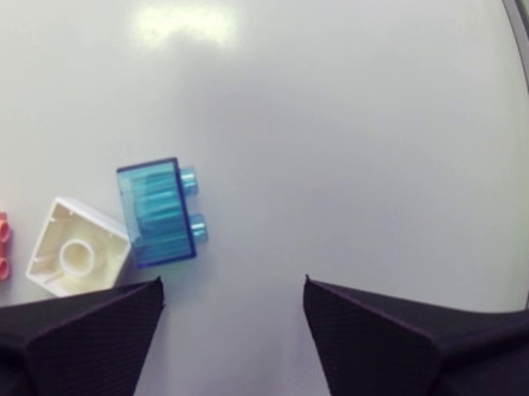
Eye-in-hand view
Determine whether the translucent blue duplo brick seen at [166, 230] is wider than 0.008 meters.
Yes.
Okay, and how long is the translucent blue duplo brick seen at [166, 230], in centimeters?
It's 3.1 centimeters long.
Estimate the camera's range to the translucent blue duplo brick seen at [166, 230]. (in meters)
The camera is 0.094 meters from the translucent blue duplo brick seen at [166, 230].
